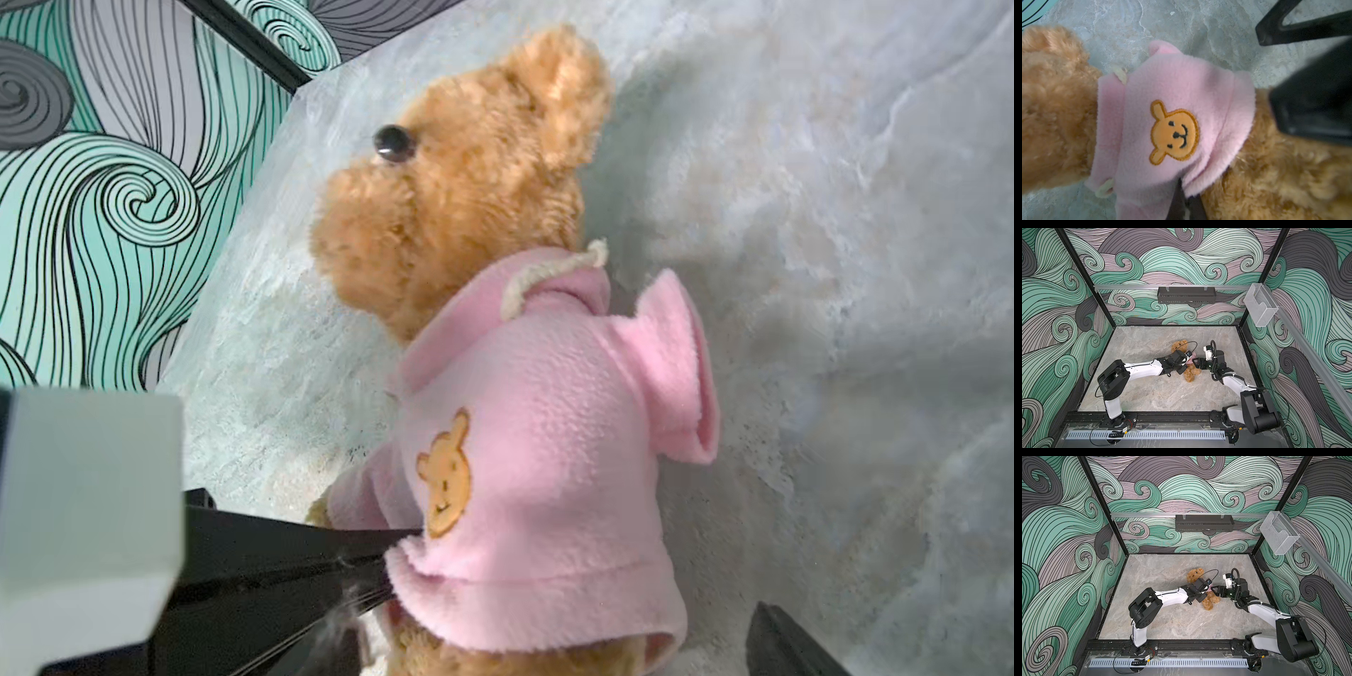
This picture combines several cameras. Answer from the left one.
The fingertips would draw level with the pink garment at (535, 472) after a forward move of 0.04 meters.
